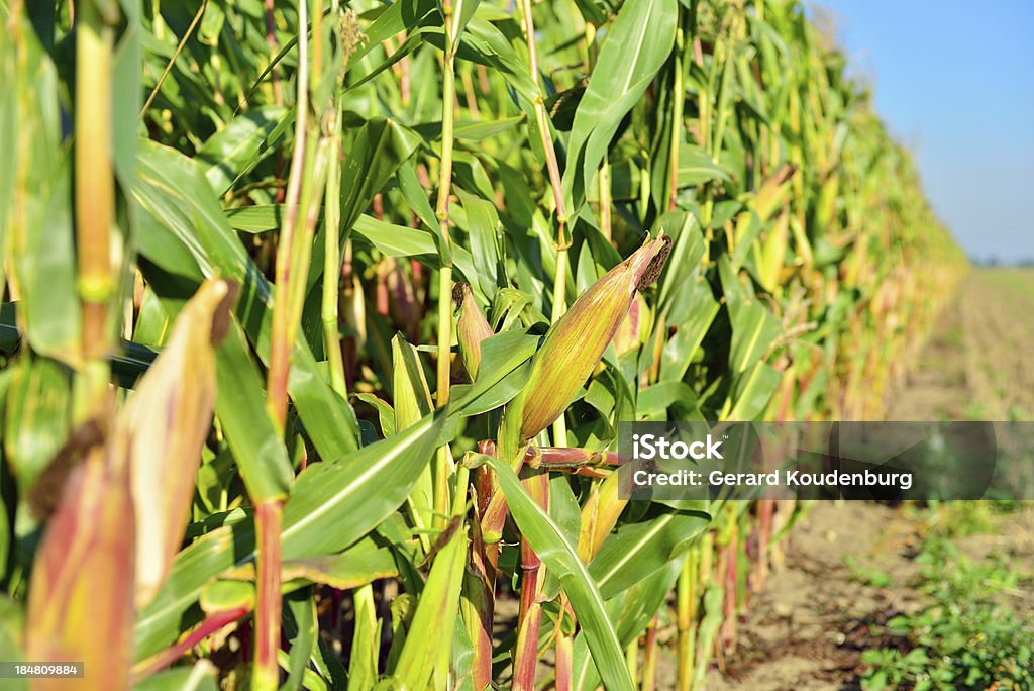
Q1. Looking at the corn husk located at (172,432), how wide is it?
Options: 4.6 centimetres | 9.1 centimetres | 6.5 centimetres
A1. 6.5 centimetres

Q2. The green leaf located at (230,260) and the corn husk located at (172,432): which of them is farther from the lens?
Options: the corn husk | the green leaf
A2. the green leaf

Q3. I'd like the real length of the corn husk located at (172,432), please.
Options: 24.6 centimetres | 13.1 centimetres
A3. 24.6 centimetres

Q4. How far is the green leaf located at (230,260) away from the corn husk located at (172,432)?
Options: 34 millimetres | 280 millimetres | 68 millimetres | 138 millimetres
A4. 280 millimetres

